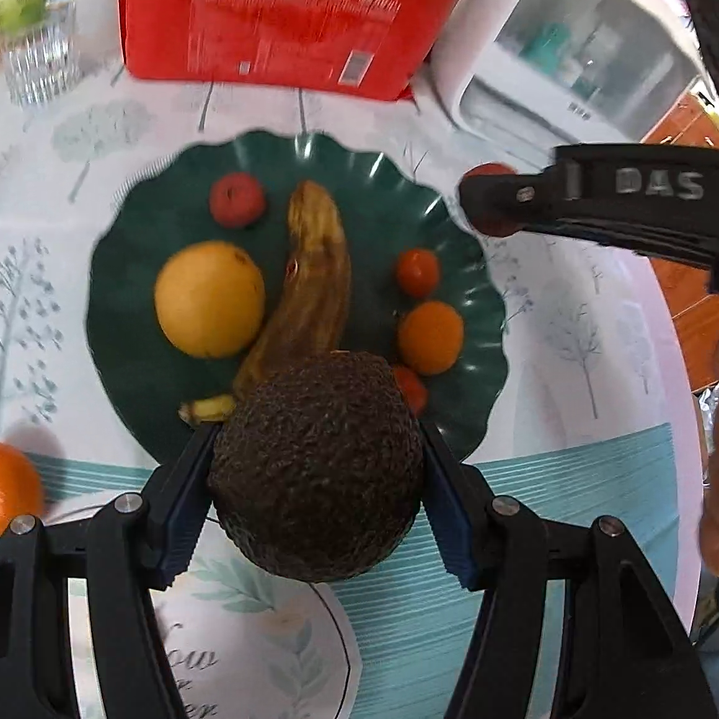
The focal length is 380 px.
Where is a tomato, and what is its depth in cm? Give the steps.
Position in the image: (418, 271)
Edge pixels: (395, 274), (441, 274)
Size in the image = 441 - 395 = 46 px
Actual size: about 2.8 cm
Depth = focal length * actual size / size in the image = 380 * 2.8 / 46 = 23.1 cm
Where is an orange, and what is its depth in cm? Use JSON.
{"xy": [431, 336], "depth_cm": 19.0}
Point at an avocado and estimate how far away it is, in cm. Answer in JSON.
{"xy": [318, 465], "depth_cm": 7.8}
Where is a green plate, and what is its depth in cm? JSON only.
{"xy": [129, 261], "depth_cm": 18.4}
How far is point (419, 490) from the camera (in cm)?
9.0
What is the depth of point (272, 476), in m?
0.08
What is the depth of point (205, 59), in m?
0.26
